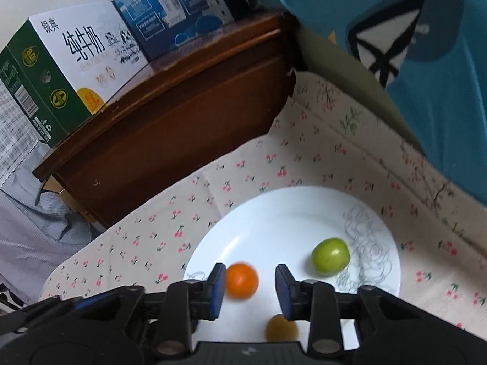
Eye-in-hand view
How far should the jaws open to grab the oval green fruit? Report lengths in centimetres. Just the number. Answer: 3.1
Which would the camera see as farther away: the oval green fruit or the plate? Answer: plate
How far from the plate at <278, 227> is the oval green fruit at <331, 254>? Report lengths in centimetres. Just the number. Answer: 8.3
